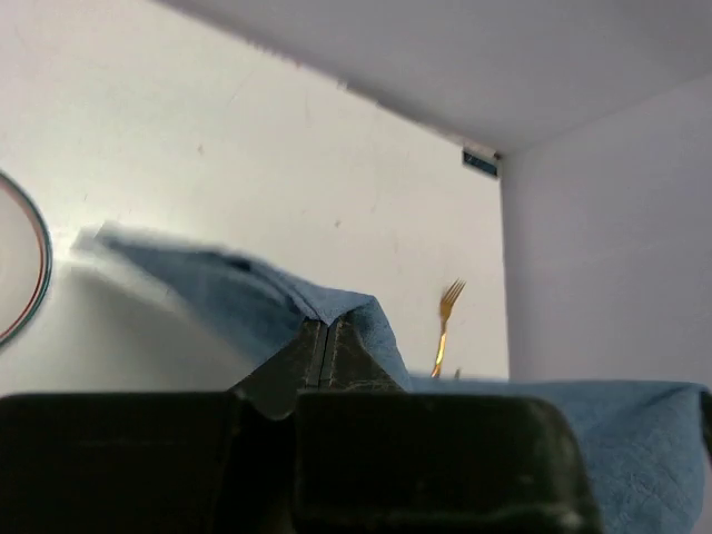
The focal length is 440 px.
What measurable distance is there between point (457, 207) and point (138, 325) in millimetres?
570

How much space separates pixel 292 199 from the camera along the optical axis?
0.591 m

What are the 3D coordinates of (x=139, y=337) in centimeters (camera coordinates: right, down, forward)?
(-21.7, 6.9, 45.4)

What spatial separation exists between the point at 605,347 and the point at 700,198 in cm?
26.4

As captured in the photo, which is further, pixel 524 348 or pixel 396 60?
pixel 524 348

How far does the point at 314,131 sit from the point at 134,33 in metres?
0.251

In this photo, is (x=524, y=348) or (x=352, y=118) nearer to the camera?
(x=352, y=118)

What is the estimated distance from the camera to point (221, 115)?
1.816ft

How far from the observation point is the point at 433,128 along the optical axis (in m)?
0.801

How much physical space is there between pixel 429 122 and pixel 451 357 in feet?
1.365

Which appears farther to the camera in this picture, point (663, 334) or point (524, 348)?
point (524, 348)

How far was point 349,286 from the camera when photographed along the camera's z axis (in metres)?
0.624

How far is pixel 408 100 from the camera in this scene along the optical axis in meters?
0.722

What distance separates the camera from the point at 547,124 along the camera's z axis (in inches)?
31.00

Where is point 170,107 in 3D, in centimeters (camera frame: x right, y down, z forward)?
(-21.1, -19.5, 51.6)

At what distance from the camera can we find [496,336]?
804mm

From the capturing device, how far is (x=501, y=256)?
85.5 cm
